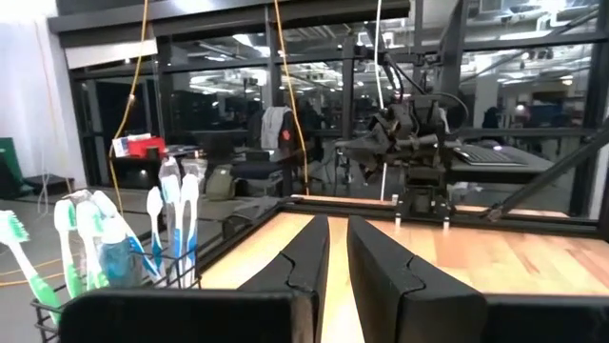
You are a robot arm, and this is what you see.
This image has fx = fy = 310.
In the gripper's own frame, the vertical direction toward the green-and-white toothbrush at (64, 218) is down.
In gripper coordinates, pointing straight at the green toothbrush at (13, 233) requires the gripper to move down.
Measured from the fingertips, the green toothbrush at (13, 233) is 31.8 cm away.
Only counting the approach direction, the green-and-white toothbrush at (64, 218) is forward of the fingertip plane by 16.8 cm.
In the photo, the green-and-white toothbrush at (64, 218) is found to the left of the gripper.
